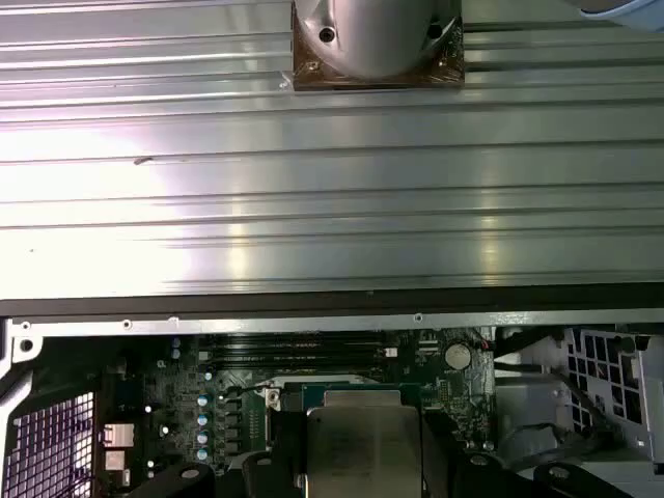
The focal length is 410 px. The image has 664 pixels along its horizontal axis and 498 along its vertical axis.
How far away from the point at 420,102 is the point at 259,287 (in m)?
0.23

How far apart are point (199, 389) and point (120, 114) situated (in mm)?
272

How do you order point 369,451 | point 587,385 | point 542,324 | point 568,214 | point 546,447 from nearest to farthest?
point 369,451 < point 542,324 < point 587,385 < point 546,447 < point 568,214

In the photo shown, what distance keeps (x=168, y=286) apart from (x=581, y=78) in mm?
432

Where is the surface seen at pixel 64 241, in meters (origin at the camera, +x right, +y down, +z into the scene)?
(-0.253, -0.013, 0.385)

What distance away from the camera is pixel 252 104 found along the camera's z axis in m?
0.39

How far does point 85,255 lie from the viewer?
383mm

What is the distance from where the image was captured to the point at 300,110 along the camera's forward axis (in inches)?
15.31

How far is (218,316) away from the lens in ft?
0.63

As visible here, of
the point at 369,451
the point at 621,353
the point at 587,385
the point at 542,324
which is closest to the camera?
the point at 369,451

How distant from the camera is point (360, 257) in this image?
14.64 inches

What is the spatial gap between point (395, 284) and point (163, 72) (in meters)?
0.30

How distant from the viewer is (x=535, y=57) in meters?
0.39

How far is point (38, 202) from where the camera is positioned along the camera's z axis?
389mm

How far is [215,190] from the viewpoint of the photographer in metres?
0.38

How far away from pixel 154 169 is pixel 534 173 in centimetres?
35.5

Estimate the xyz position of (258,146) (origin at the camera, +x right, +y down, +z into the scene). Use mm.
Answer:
(-69, -102, 386)

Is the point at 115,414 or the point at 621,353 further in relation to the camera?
the point at 115,414

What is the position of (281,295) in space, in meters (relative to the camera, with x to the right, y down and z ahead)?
(-0.024, 0.019, 0.192)

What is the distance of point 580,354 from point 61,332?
1.138ft

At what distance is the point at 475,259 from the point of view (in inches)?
14.47

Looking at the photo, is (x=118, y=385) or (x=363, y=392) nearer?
(x=363, y=392)

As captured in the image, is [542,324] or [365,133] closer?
[542,324]
